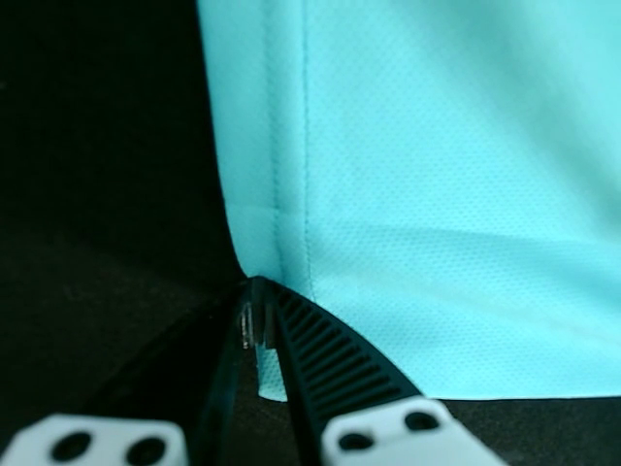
The teal shirt at pixel [437, 194] and the spot at pixel [555, 37] are 2.0 inches apart.
The spot at pixel [310, 194] and the spot at pixel [390, 62] are 1.7 inches apart.
The spot at pixel [536, 292] and the spot at pixel [524, 36] are 3.0 inches apart.
The spot at pixel [505, 107] and the spot at pixel [429, 272] are 2.1 inches apart.
